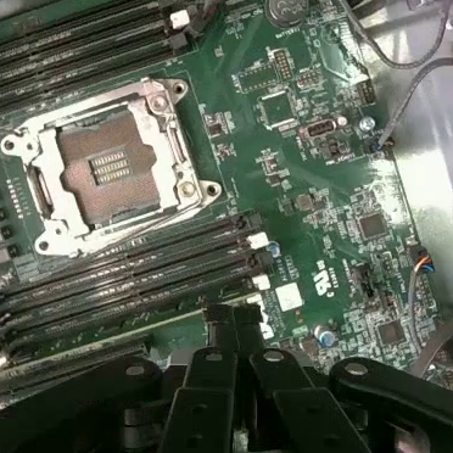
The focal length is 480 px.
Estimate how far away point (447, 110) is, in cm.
26.2
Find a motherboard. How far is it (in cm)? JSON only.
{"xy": [54, 180], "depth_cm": 24.9}
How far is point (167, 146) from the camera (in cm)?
24.7
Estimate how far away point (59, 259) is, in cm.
25.5
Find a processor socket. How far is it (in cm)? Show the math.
Position in the image: (110, 171)
Edge pixels: (33, 195), (185, 142)
Span in pixels = √((185 - 33)² + (195 - 142)²) = 161 px
Actual span ≈ 8.4 cm
Depth = focal length · actual span / span in pixels = 480 · 8.4 / 161 = 25.0 cm
